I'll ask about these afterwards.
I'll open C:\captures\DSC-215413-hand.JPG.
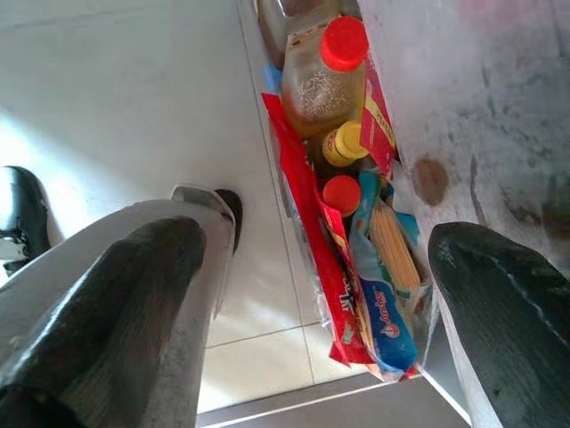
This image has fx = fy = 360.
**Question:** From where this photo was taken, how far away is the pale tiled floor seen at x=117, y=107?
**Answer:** 0.606 metres.

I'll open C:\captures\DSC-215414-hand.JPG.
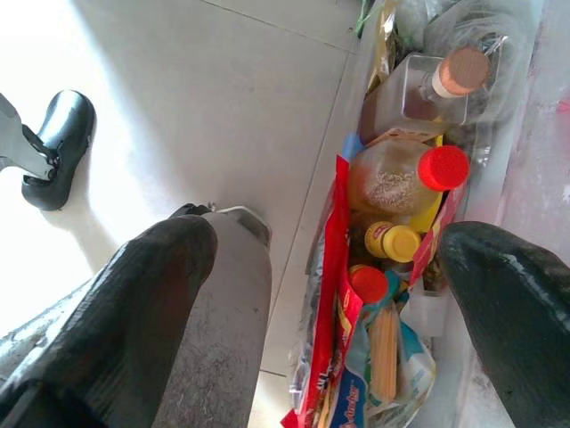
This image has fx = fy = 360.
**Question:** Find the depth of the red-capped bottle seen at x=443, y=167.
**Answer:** 0.308 metres.

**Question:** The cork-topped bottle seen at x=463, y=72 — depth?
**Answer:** 0.293 metres.

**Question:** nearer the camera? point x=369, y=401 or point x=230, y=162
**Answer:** Point x=369, y=401.

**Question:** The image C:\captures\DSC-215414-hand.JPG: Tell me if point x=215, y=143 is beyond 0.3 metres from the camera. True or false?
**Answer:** True.

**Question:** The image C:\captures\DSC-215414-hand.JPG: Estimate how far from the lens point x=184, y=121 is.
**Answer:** 0.628 metres.

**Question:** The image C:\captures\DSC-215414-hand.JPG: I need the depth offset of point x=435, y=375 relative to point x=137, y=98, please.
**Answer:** -0.217 metres.

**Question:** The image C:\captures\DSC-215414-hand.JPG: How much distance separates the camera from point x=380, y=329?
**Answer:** 0.419 metres.

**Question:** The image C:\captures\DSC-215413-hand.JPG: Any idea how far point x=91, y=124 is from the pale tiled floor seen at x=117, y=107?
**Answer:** 0.052 metres.

